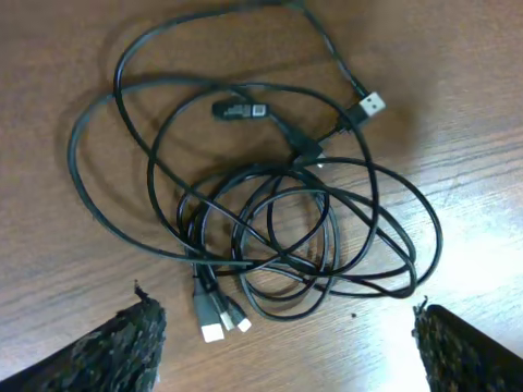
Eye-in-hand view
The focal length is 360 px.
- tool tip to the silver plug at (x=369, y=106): 188 mm
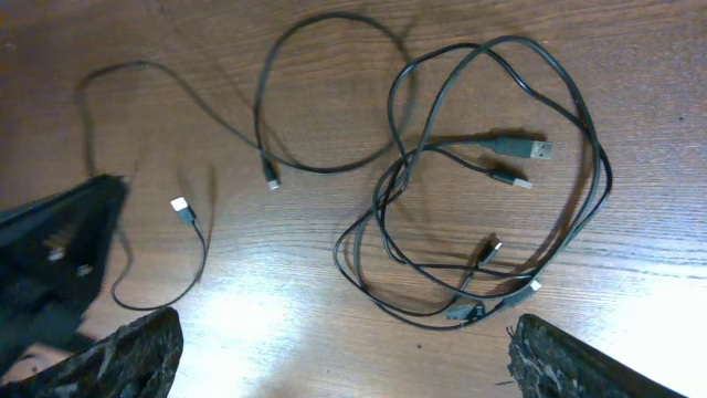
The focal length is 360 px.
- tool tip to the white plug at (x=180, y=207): 363 mm
